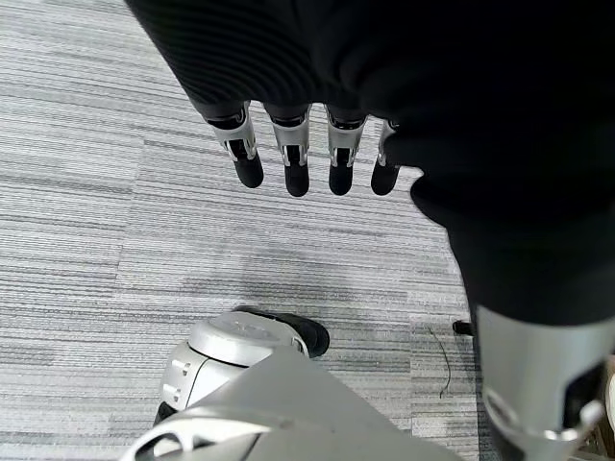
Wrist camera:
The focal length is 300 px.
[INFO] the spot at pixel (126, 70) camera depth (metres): 0.591
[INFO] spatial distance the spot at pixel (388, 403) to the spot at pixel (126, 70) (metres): 0.812
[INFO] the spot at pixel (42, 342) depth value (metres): 0.481
